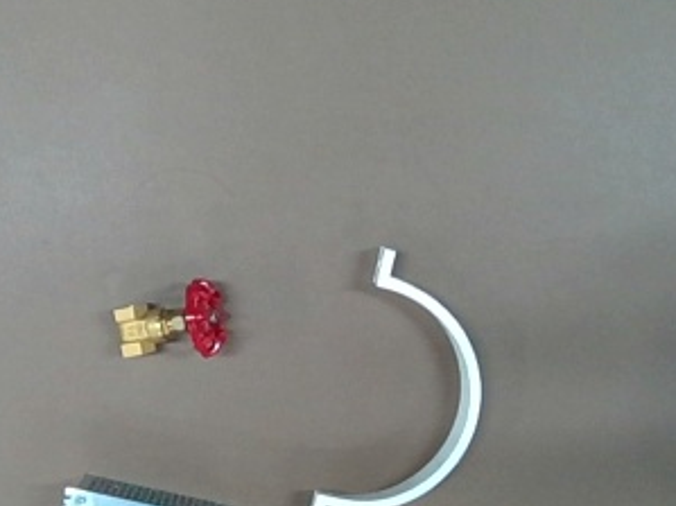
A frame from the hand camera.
Prompt: How far is the point at (670, 480) located from the point at (23, 421) (m)? Just the number.
Response: 0.459

Prompt: What's the range from the camera to the point at (3, 93) (m)? Just the number.
Response: 0.588

Prompt: Determine whether the point at (274, 172) is located at a distance greater than 1 m from the camera.
Response: no

Prompt: Tell me how far into the scene the point at (568, 84) sits, measured from the camera. Answer in m. Just the number.
Response: 0.627

